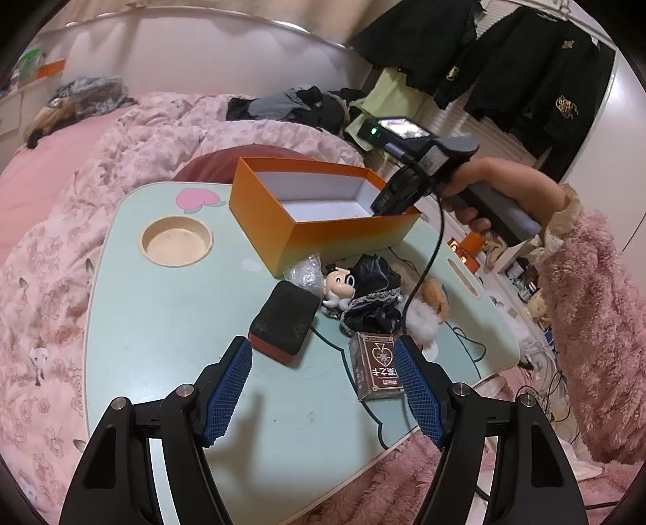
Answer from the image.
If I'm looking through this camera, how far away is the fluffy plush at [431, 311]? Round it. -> approximately 25cm
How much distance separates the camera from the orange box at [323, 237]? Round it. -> approximately 23cm
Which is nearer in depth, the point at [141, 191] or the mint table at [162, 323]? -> the mint table at [162, 323]
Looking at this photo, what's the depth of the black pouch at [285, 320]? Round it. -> approximately 18cm
